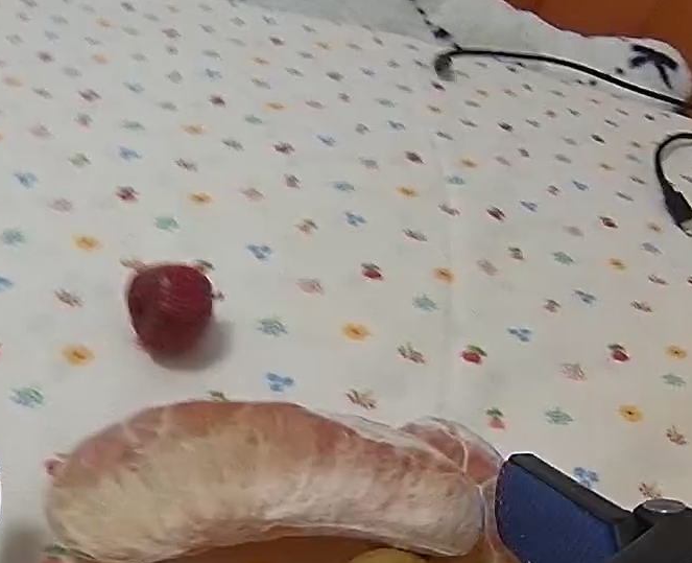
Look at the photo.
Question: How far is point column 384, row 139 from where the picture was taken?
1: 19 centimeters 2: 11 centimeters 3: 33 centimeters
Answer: 3: 33 centimeters

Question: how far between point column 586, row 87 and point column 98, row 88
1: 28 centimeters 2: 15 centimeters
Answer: 1: 28 centimeters

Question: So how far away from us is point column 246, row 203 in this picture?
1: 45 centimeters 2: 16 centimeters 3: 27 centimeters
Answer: 3: 27 centimeters

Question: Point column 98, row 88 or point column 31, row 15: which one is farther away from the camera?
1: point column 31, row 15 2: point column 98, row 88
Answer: 1: point column 31, row 15

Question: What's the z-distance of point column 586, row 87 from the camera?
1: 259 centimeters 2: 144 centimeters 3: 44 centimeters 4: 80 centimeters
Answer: 3: 44 centimeters

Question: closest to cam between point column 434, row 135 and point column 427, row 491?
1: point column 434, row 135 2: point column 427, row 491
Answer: 2: point column 427, row 491

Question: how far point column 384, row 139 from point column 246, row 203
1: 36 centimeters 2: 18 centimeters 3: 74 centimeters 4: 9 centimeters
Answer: 4: 9 centimeters

